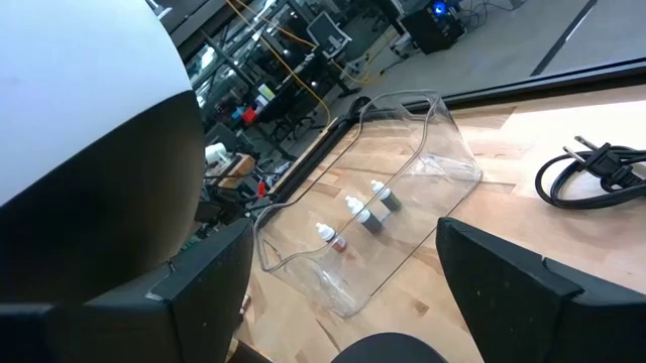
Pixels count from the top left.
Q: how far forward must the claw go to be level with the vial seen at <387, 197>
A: Approx. 28.9 centimeters
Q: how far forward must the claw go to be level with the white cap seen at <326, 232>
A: Approx. 29.7 centimeters
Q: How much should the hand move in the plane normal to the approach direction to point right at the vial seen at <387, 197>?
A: 7.2 centimeters to the right and 11.1 centimeters down
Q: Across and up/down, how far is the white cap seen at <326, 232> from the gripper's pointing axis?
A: 0.5 centimeters to the left and 16.7 centimeters down
